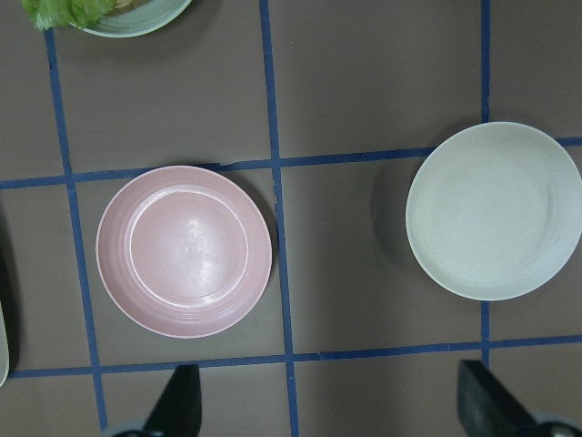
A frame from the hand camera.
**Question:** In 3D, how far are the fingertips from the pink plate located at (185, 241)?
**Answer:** Approximately 371 millimeters.

